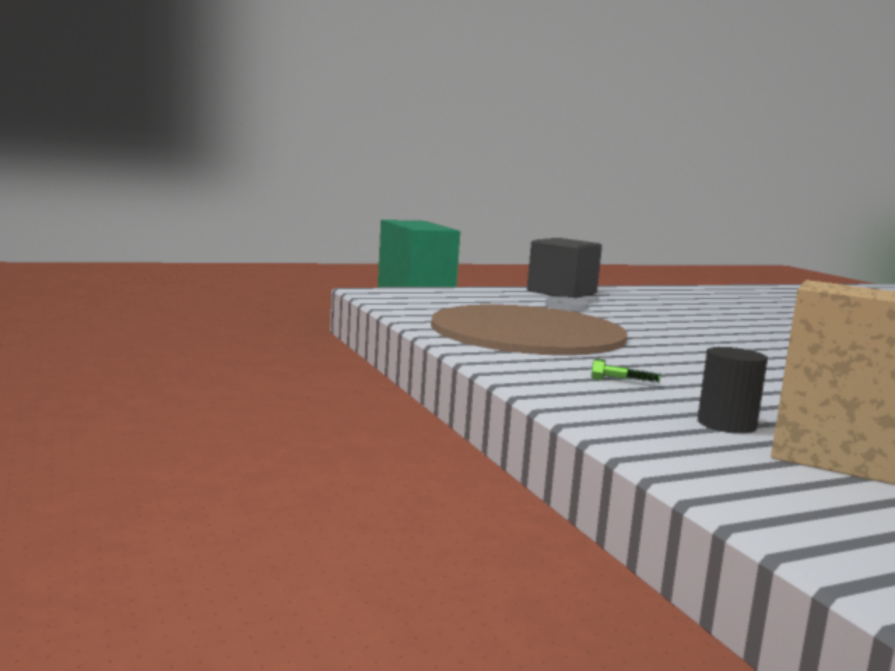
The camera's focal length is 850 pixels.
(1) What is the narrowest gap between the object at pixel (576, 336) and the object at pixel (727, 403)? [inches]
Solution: ~3.5 inches
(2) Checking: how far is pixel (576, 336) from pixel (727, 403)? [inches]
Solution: ~5.0 inches
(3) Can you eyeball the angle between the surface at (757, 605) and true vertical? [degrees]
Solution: ~0 deg
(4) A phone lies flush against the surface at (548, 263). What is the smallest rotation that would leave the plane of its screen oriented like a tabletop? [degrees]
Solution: ~90 deg
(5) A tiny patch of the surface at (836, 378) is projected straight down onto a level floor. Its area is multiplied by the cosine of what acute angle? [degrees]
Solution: ~90 deg
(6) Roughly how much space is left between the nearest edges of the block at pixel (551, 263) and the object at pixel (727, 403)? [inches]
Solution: ~9.0 inches
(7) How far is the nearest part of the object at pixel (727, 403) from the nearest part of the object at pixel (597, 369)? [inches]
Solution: ~1.3 inches
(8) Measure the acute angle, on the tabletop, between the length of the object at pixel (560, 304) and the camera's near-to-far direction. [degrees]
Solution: ~40 deg
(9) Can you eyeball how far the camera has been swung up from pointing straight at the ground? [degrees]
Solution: ~77 deg
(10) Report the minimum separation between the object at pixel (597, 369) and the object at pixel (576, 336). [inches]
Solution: ~1.3 inches
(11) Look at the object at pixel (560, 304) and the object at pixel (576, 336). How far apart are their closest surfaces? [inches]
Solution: ~0.8 inches
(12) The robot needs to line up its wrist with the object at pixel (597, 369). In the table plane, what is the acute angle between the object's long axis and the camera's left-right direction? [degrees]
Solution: ~18 deg
